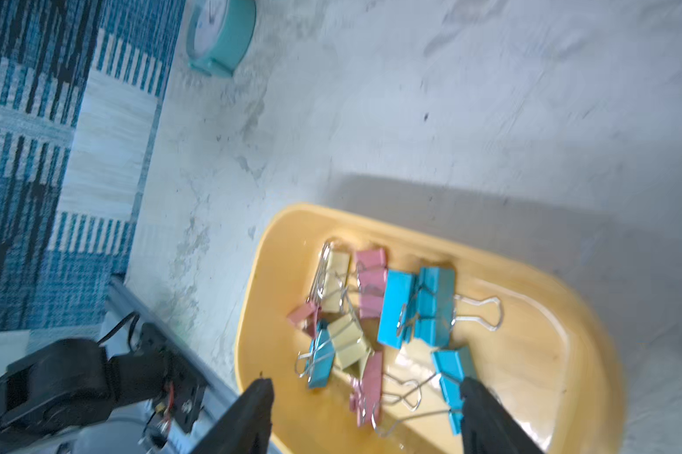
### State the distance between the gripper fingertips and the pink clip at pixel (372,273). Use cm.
15 cm

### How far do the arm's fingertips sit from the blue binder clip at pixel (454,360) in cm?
12 cm

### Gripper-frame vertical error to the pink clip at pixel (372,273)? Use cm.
down 5 cm

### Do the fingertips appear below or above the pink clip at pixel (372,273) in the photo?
below

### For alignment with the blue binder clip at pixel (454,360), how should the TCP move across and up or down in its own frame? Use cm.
right 6 cm, then down 7 cm

